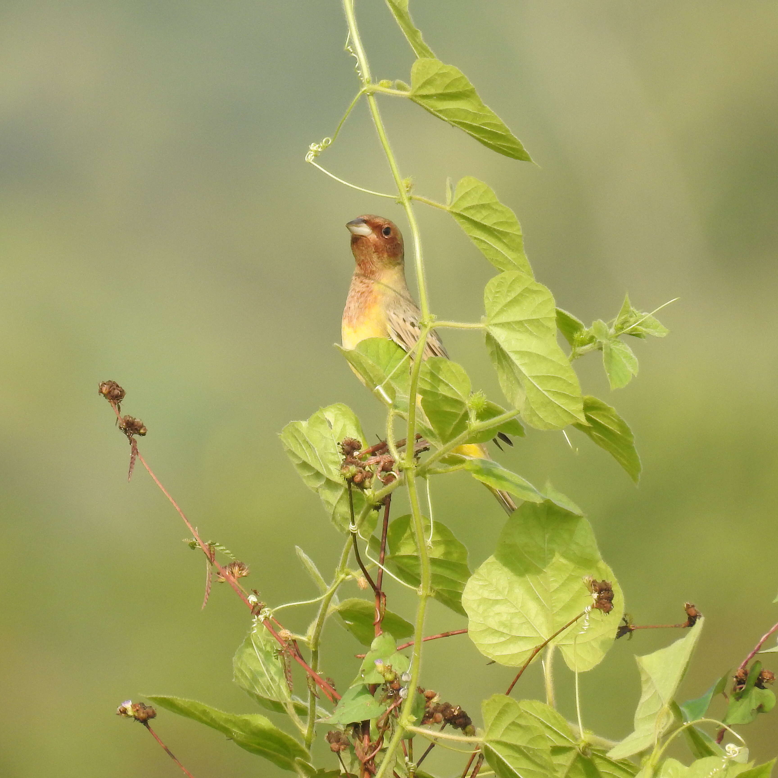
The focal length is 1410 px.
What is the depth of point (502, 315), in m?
0.368
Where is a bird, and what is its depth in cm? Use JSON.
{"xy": [390, 306], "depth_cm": 64.1}
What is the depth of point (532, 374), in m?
0.364
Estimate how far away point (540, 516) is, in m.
0.378
